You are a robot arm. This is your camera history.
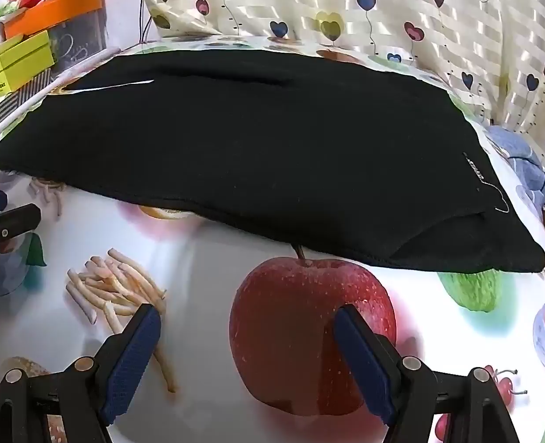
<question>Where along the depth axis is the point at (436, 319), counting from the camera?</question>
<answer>12.1 cm</answer>
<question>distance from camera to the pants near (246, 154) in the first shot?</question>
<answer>18.3 cm</answer>
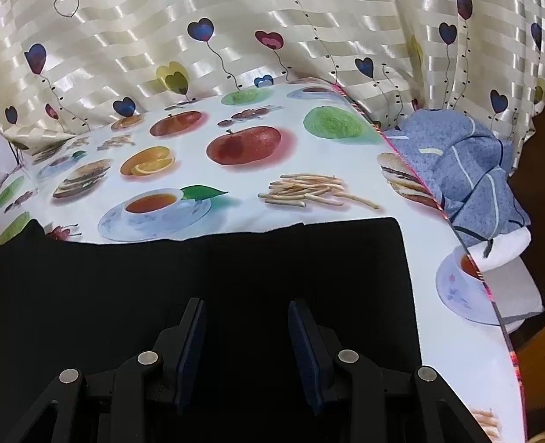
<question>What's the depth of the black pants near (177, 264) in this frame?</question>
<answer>15.2 cm</answer>
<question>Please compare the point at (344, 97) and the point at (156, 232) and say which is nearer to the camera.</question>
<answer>the point at (156, 232)</answer>
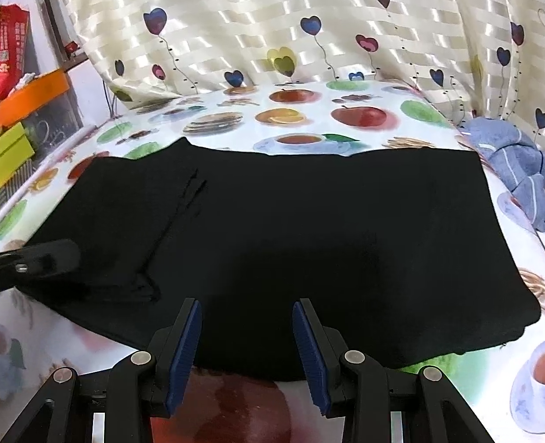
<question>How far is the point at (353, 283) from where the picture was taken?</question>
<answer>14.7 cm</answer>
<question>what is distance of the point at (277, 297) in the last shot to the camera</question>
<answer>14.8 cm</answer>
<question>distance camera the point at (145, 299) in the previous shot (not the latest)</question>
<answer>13.8 cm</answer>
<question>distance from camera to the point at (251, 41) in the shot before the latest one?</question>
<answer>39.2 cm</answer>
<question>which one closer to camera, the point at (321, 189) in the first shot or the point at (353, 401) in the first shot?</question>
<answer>the point at (353, 401) in the first shot</answer>
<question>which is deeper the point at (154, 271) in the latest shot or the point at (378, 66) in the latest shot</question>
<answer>the point at (378, 66) in the latest shot</answer>
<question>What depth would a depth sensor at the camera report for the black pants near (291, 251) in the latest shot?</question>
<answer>17.2 cm</answer>
